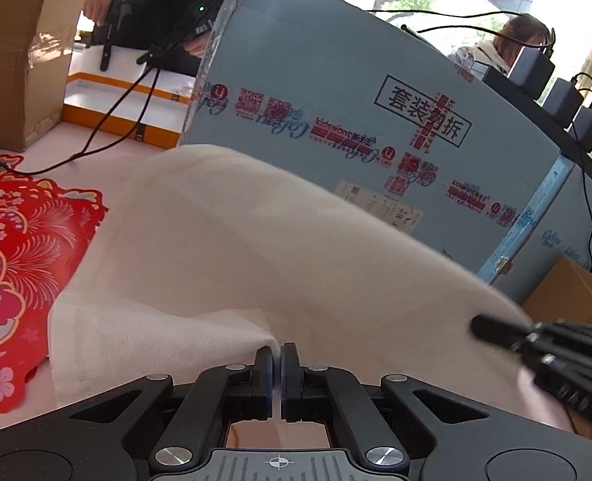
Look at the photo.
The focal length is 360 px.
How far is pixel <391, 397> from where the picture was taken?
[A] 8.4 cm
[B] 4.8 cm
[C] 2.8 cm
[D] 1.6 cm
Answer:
A
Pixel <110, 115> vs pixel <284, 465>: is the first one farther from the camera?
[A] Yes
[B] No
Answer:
A
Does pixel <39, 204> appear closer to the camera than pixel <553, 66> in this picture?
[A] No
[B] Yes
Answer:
B
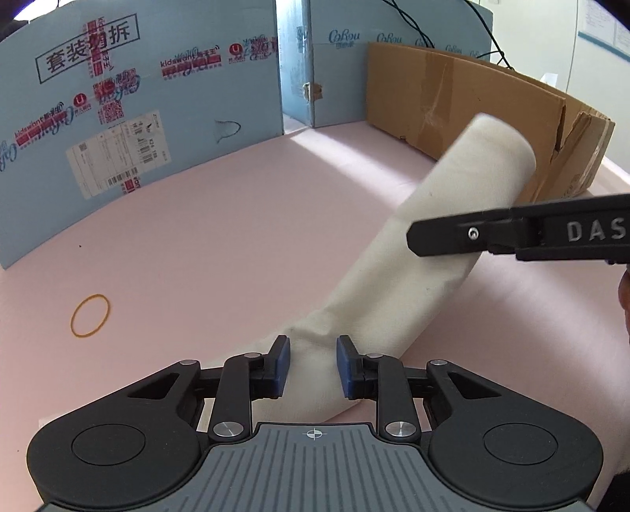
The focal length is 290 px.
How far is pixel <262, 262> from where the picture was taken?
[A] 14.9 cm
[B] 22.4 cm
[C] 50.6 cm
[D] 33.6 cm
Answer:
B
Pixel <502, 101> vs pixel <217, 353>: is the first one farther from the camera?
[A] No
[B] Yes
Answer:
B
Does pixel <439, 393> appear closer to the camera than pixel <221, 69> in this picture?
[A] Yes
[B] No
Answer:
A
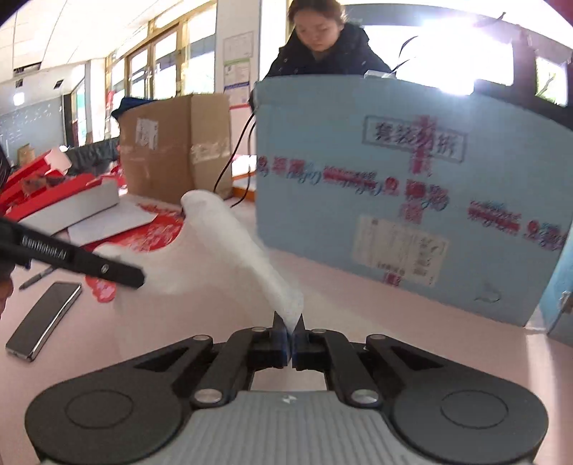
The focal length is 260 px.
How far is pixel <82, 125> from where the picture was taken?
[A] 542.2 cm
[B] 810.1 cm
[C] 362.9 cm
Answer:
C
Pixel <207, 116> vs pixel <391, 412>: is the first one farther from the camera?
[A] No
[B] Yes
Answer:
B
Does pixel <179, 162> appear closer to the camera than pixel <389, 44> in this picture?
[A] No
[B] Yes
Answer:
B
